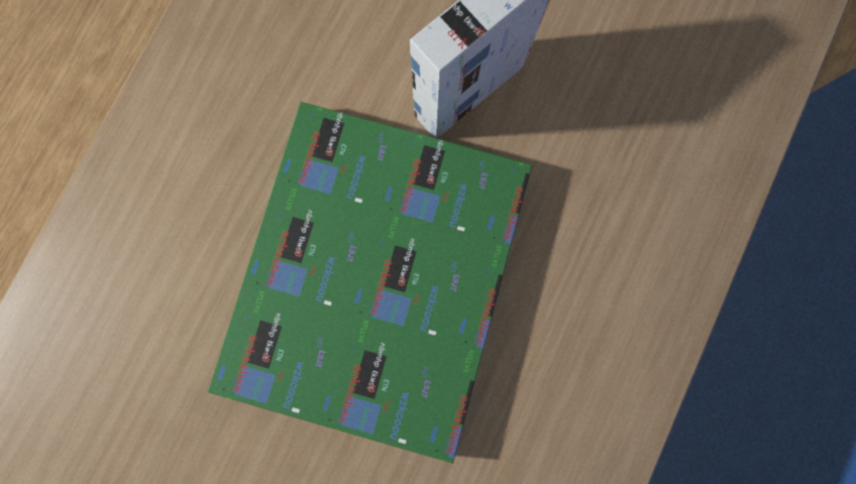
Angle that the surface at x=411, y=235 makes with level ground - 0 degrees
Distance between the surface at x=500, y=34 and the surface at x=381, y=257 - 17.5 centimetres
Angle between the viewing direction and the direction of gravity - 7 degrees
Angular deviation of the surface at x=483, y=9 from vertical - 90 degrees
